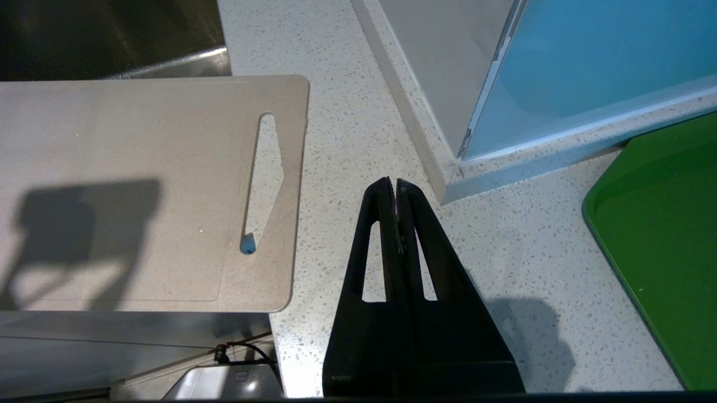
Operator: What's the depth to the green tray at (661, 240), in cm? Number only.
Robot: 31.0
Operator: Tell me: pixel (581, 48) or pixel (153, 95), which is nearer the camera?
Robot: pixel (581, 48)
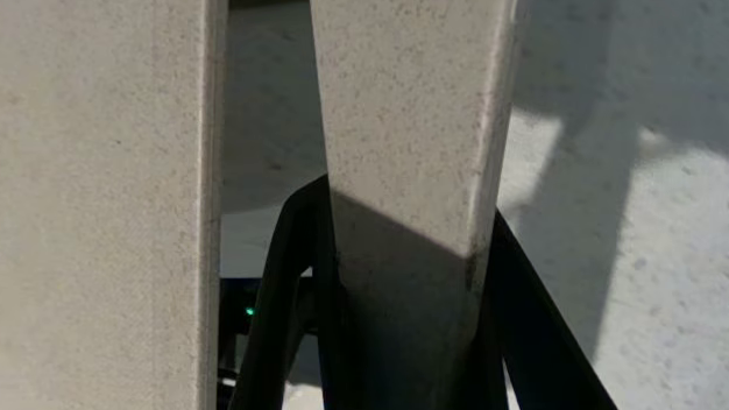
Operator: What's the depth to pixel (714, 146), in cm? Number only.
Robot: 24.1
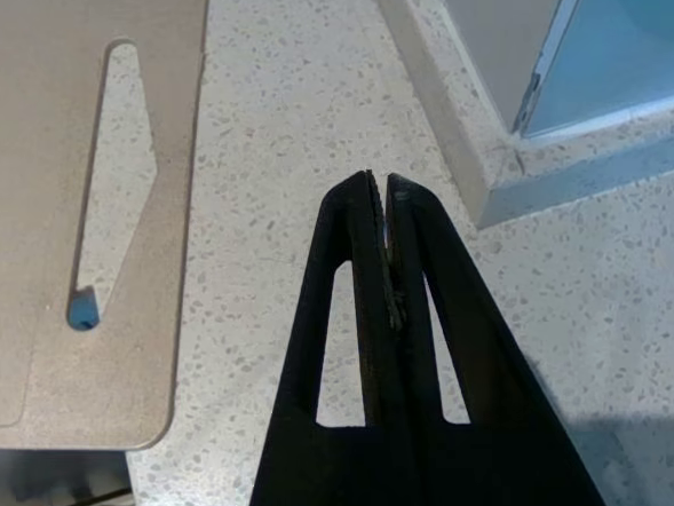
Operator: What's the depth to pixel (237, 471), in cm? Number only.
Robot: 27.4
